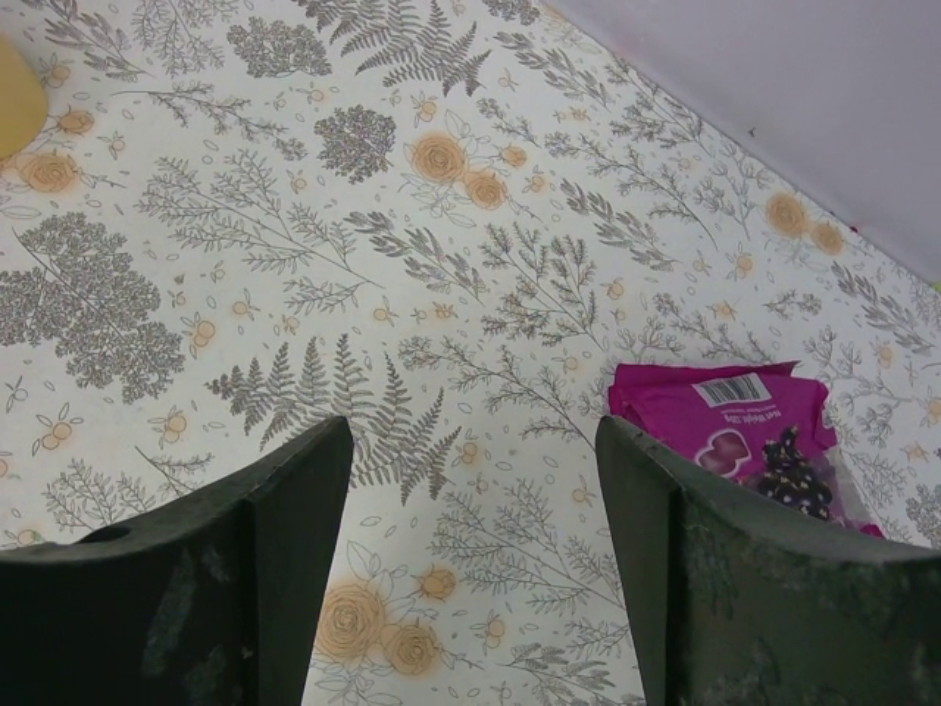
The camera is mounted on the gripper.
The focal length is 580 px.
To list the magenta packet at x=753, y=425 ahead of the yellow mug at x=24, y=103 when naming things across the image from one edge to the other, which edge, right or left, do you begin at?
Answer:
right
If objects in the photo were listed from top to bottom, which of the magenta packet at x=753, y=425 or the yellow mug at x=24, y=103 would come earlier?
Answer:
the yellow mug
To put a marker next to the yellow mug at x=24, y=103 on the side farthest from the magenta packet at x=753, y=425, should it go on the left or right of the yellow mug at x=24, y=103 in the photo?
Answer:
left
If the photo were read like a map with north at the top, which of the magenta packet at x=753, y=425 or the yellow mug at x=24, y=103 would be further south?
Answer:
the magenta packet
